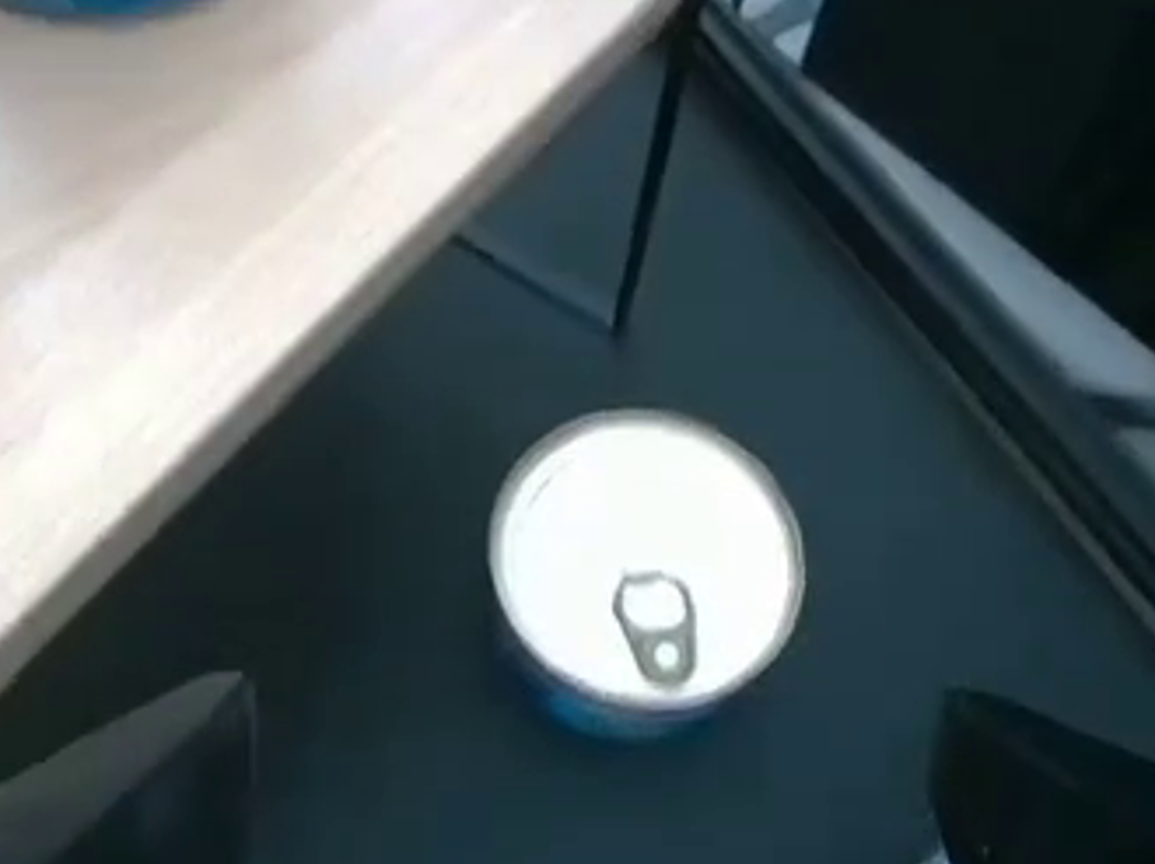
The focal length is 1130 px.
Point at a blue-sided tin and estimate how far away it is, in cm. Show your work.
Position in the image: (645, 578)
Endpoints: (571, 423), (713, 708)
Size in the image = √((713 - 571)² + (708 - 423)²) = 318 px
True size ≈ 8.7 cm
Distance = focal length · true size / size in the image = 1130 · 8.7 / 318 = 30.9 cm
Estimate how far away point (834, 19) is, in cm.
151.4
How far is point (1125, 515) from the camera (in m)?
0.35
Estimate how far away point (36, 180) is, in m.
0.22
